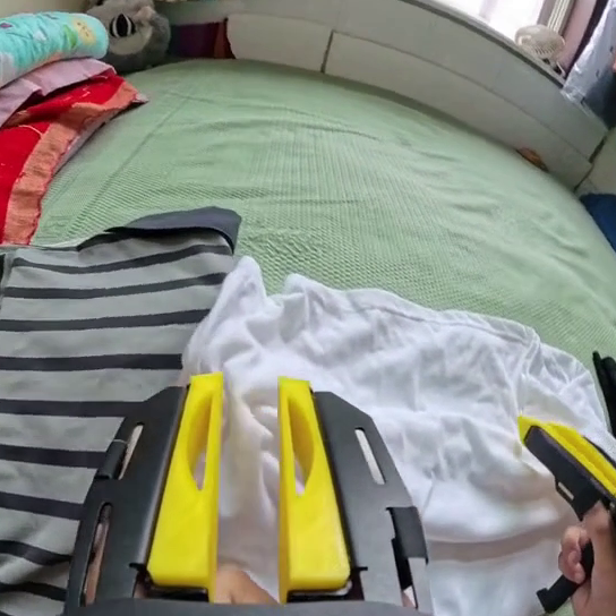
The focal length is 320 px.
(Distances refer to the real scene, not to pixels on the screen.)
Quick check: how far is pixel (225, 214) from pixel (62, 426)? Around 23.5 centimetres.
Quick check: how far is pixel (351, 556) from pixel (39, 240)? Around 45.9 centimetres.
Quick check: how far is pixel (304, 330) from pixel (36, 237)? Around 36.6 centimetres.
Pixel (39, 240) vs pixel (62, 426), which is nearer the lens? Pixel (62, 426).
